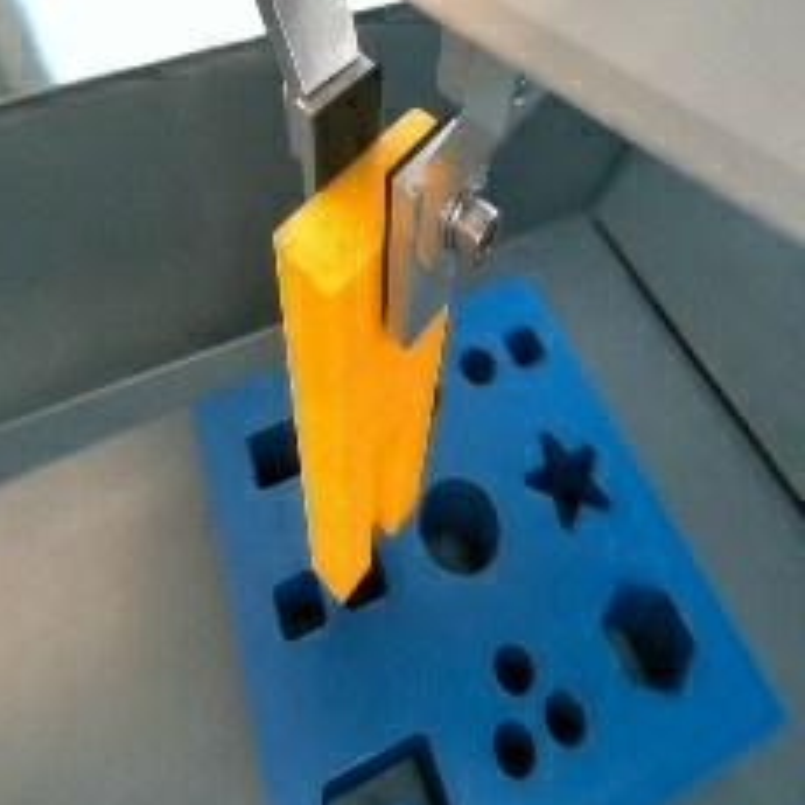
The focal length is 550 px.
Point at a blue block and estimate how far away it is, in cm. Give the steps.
Location: (540, 649)
Endpoints: (246, 679), (667, 515)
Apparent size = √((667 - 246)² + (679 - 515)²) = 452 px
Real size ≈ 22.6 cm
Depth = focal length × real size / apparent size = 550 × 22.6 / 452 = 27.5 cm
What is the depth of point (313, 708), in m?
0.247
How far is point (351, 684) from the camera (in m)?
0.252
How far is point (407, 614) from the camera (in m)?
0.266
